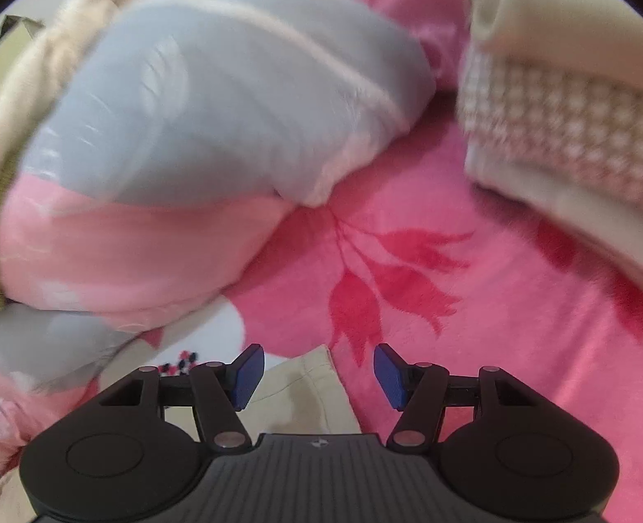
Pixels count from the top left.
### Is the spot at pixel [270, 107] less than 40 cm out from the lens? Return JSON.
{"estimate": true}

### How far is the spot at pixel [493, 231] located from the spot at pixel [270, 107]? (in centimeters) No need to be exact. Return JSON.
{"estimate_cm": 19}

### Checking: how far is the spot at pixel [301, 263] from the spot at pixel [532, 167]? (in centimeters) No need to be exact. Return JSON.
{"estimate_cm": 19}

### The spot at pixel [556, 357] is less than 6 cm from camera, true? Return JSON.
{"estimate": false}

